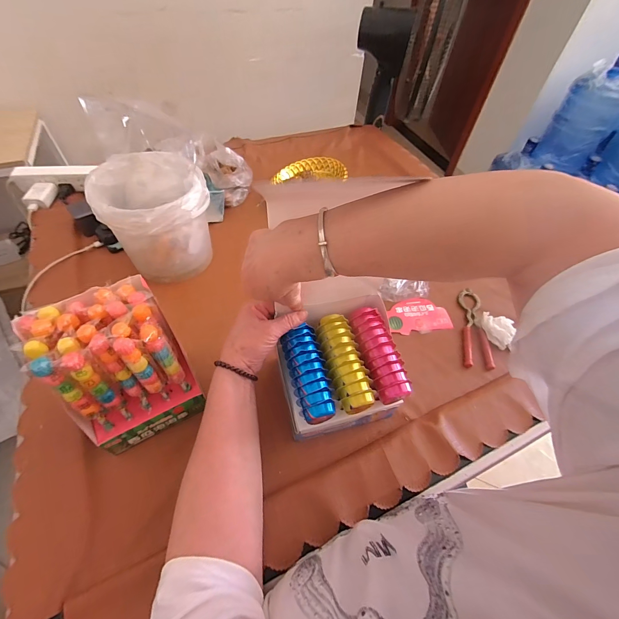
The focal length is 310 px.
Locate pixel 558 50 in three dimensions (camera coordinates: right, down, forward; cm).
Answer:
(109.5, -114.2, 138.7)

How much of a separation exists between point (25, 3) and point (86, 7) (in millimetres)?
160

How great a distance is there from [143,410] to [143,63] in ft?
4.347

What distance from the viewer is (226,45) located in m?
1.172

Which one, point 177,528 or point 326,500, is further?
point 326,500

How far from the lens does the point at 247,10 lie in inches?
43.26

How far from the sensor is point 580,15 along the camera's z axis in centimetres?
127.6

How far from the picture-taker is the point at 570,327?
181 millimetres

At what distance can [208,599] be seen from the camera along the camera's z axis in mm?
260

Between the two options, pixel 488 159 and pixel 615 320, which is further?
pixel 488 159

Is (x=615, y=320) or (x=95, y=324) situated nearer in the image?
(x=615, y=320)

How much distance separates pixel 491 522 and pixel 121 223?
21.77 inches

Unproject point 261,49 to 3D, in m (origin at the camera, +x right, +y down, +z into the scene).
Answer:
(-0.182, -0.977, 1.185)

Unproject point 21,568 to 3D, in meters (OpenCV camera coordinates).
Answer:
(-0.306, 0.276, 0.335)

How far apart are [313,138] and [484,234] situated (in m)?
0.841

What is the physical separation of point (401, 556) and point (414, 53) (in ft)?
3.867

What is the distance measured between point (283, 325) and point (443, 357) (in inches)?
11.65

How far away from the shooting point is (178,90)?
1.239 meters

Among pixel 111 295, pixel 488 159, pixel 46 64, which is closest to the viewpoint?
pixel 111 295

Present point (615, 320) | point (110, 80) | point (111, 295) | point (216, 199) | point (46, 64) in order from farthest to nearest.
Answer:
1. point (110, 80)
2. point (46, 64)
3. point (216, 199)
4. point (111, 295)
5. point (615, 320)

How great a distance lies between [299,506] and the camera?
0.379m

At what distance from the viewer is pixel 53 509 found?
0.369 metres

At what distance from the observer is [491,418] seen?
1.501ft
